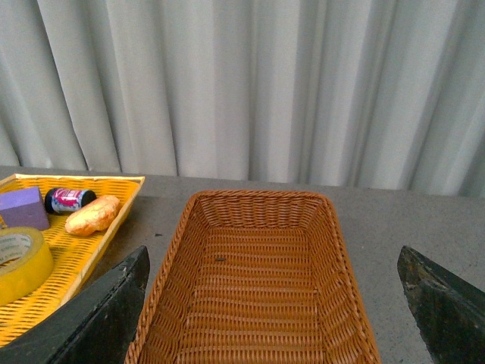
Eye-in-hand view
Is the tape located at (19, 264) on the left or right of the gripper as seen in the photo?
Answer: Left
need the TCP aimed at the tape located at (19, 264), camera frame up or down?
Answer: Down
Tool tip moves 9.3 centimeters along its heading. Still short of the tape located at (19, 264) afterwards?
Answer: Yes
